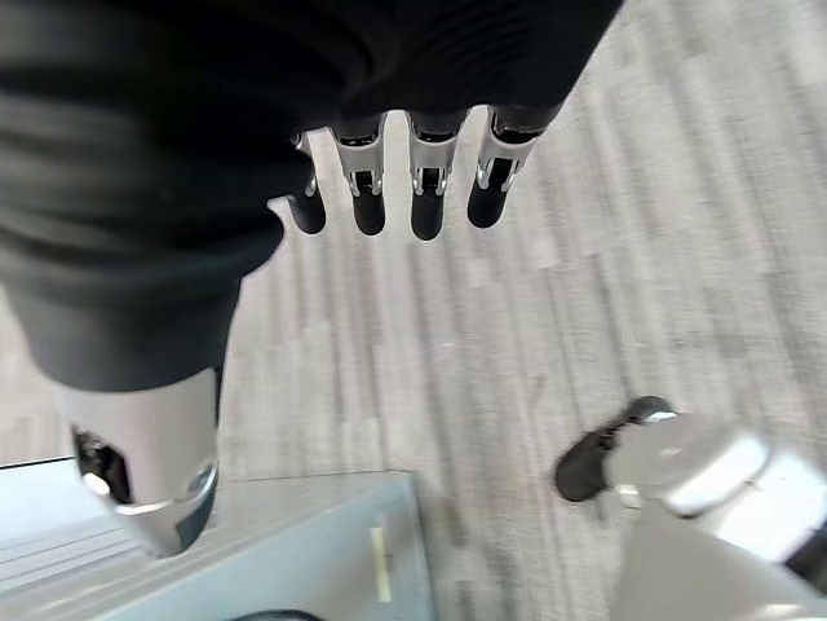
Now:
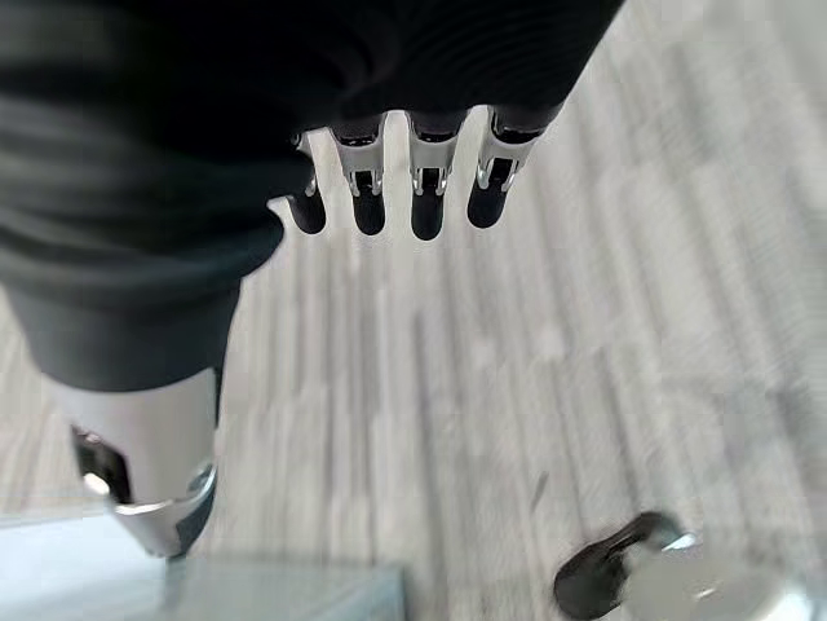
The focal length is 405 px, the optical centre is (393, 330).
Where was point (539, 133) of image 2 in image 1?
on the gripper
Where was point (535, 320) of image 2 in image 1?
[529, 231]
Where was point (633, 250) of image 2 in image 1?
[625, 150]
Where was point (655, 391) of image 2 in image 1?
[647, 288]
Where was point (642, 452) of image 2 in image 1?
[635, 345]
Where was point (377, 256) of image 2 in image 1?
hidden
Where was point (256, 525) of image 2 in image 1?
[274, 454]
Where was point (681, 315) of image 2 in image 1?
[672, 209]
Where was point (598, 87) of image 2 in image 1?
out of view
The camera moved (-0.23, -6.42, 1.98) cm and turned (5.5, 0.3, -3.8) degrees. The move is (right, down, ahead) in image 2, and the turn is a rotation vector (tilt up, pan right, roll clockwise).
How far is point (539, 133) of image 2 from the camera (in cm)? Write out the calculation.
In image 1: it moves with the camera, so can't triangulate
Depth by eye ≈ 11.5 cm
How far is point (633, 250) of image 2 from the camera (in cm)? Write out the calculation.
In image 1: (625, 150)
Lens distortion: small
Without the rotation = (625, 150) rotated by (-5.5, -0.3, 3.8) degrees = (624, 210)
Disparity in y = 210 - 250 = -40 px
Pixels from centre = 210 - 330 = -120 px
Depth = (focal length · move down - pixels from centre · move ahead) / disparity = (405 · (-6.42) - (-120) · 1.98) / (-40) = (-2600.1 - (-237.6)) / (-40) = -2362.5 / (-40) = 59.1 cm
